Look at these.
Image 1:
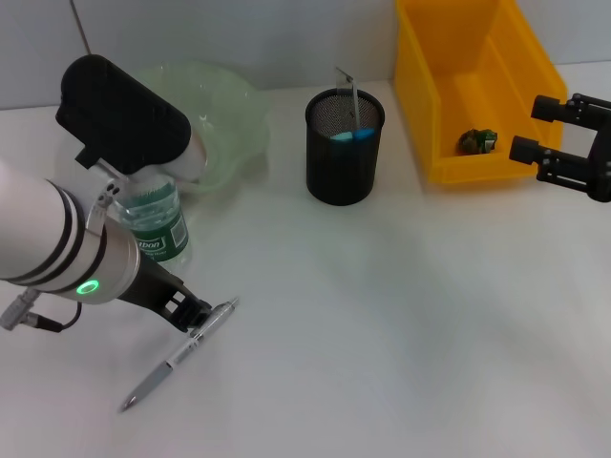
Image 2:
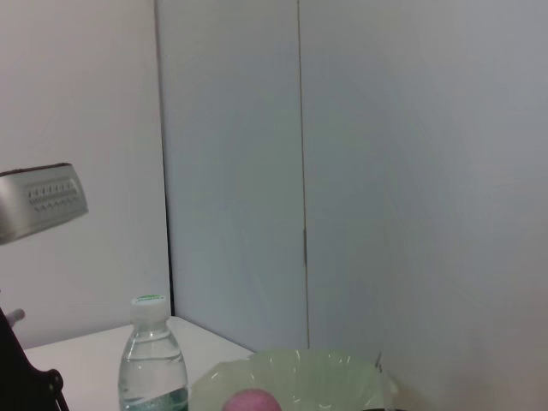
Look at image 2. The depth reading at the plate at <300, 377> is 63.2 centimeters.
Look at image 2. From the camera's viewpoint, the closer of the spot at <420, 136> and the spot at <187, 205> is the spot at <420, 136>.
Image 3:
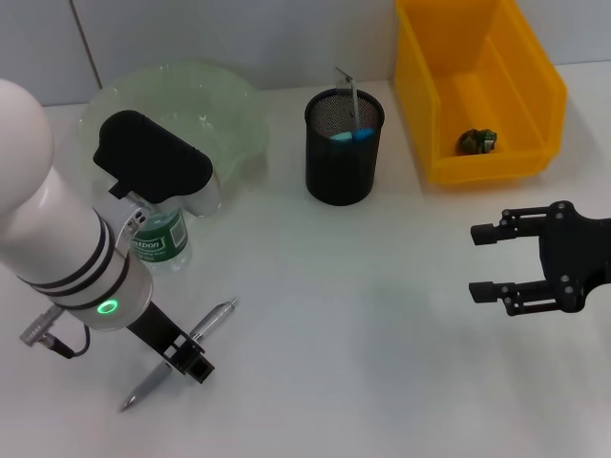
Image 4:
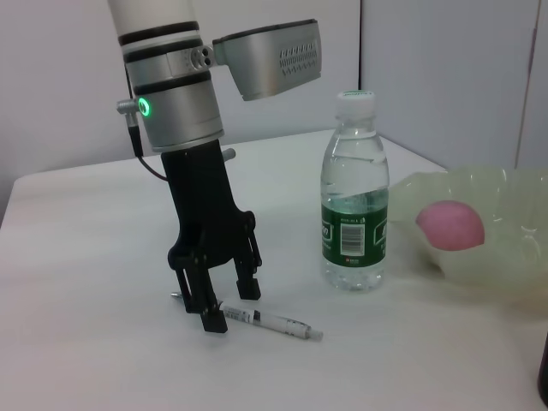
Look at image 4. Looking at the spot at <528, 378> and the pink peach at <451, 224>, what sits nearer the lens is the spot at <528, 378>.
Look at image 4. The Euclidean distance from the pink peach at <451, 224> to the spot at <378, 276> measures 8.5 centimeters.
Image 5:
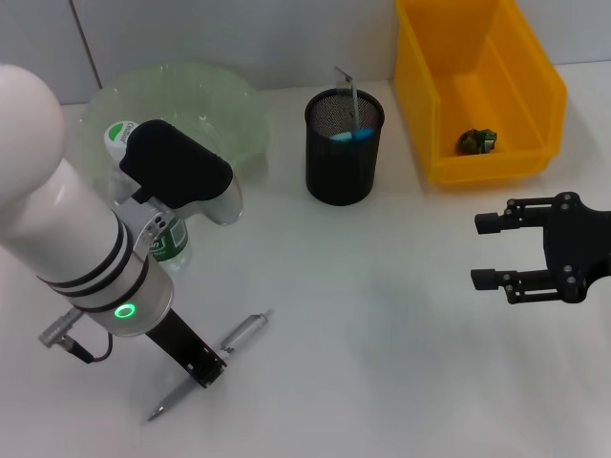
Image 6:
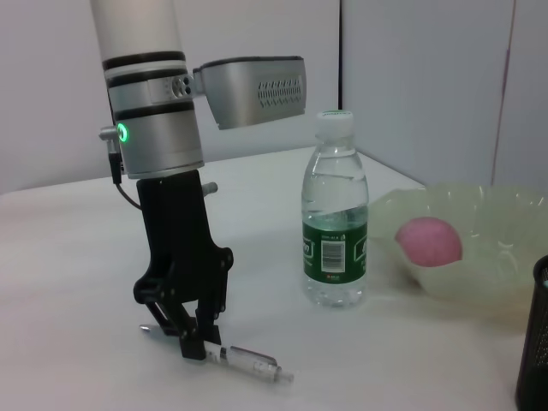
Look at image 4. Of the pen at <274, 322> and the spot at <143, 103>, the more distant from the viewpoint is the pen at <274, 322>.
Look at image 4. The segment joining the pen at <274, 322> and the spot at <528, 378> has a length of 19.8 centimeters.
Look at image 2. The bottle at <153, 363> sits 44.7 centimeters from the camera.
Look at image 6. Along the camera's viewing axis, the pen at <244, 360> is 41.5 centimeters out.
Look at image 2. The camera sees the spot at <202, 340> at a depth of 87.8 centimeters.
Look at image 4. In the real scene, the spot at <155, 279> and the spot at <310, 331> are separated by 17.8 centimeters, point to point.
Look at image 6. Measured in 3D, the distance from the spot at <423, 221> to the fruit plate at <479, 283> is 9.2 centimeters.
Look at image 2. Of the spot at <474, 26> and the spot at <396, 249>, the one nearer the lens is the spot at <474, 26>.
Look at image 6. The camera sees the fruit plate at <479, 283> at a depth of 44.6 centimeters.
